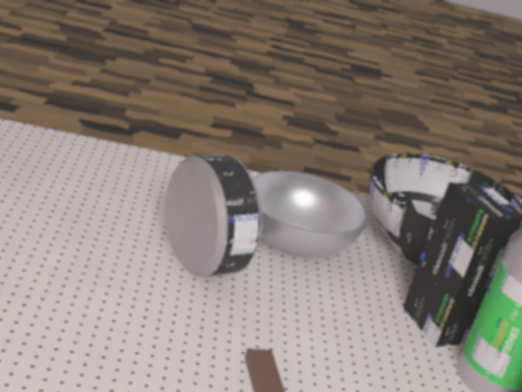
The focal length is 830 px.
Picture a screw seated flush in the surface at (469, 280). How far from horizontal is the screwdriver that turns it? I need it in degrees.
0 deg

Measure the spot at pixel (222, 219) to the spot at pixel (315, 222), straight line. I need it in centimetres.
16 centimeters

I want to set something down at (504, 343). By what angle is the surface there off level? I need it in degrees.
90 deg

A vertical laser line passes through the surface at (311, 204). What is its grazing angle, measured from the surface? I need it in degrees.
36 deg

